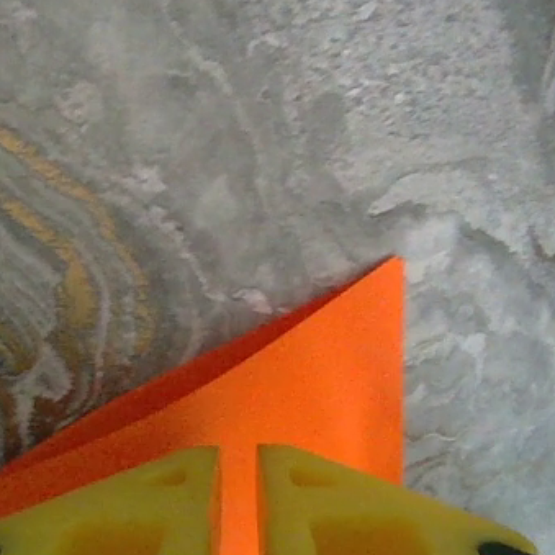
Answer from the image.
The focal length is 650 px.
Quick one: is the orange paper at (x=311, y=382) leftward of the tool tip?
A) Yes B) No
B
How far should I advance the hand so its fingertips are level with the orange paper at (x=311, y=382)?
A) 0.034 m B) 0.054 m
A
